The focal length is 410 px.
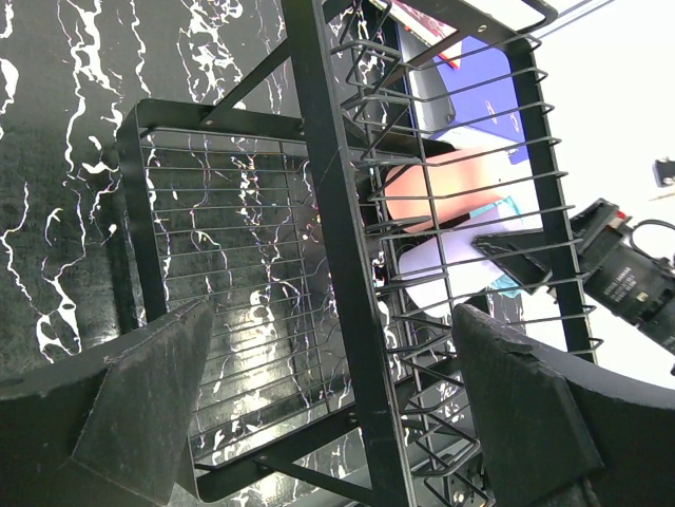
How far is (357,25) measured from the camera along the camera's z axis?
1.825ft

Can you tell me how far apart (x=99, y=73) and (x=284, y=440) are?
0.35m

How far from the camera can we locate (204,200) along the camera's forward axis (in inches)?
14.62

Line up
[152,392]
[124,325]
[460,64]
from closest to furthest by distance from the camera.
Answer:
[152,392] < [124,325] < [460,64]

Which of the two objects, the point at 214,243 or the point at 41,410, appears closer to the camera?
the point at 41,410

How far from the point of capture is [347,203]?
0.476 ft

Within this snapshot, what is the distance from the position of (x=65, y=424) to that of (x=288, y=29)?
145mm

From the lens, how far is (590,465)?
7.1 cm

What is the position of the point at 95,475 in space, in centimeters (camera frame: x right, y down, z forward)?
(-4.6, 4.1, 7.7)

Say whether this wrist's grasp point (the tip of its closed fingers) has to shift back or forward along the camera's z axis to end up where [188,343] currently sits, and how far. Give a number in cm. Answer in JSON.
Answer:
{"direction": "back", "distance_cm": 2.6}

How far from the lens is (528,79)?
27.9 cm

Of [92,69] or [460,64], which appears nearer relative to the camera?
[92,69]

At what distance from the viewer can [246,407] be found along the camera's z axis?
370mm

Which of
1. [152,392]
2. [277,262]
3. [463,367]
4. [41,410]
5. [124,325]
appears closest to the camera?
[41,410]

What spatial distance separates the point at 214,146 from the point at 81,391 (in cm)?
34.7

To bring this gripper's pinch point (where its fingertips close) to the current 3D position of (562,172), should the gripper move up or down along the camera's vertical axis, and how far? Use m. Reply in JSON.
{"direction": "up", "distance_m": 0.075}

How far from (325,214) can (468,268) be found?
0.31 meters

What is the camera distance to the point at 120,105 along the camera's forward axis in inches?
13.14

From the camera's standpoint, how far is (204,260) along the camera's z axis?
1.192ft

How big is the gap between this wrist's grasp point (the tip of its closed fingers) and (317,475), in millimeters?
180

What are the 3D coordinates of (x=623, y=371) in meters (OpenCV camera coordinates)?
(0.520, 0.208, 0.743)

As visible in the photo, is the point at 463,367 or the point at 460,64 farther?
the point at 460,64

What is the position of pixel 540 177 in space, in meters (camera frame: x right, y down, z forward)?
(0.138, -0.054, 0.279)

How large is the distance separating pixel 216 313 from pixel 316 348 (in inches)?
4.65

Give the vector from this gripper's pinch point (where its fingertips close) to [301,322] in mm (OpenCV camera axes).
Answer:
(-37, 48, 276)

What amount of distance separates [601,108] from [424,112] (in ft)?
1.36

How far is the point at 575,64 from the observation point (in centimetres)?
79.2
